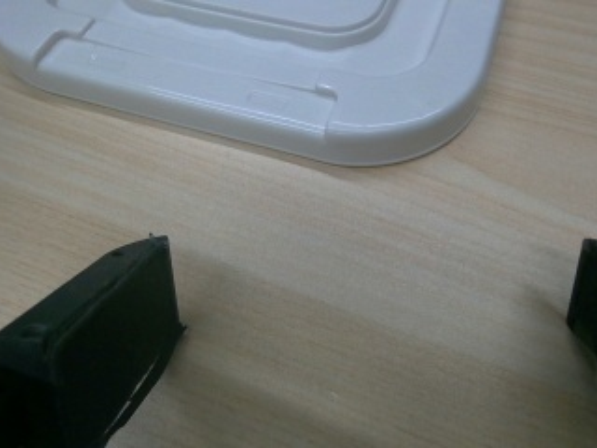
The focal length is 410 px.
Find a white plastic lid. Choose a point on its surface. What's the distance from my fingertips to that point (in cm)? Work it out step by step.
Where the fingertips would meet: pixel (367, 247), depth ≈ 11.2 cm
White plastic lid: pixel (340, 81), depth ≈ 11.6 cm
Ahead = object depth − fingertip depth = 11.6 − 11.2 = 0.4 cm
Right of the fingertips ≈ -0.7 cm
Down from the fingertips ≈ -4.7 cm
Total distance = √(ahead² + right² + down²) = √(0.4² + (-0.7)² + (-4.7)²) = 4.8 cm
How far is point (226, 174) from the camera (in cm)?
11.6
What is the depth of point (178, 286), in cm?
10.1
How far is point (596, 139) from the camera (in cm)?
12.1
